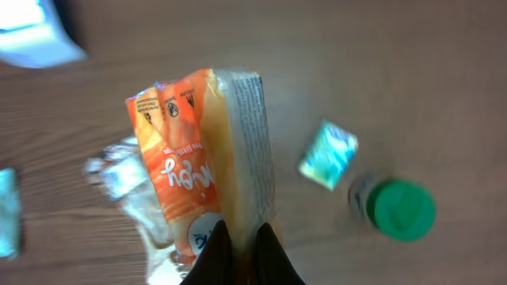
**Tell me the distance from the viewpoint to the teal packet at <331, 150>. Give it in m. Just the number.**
0.329

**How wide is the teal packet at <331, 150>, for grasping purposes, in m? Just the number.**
0.050

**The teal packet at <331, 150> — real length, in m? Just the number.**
0.074

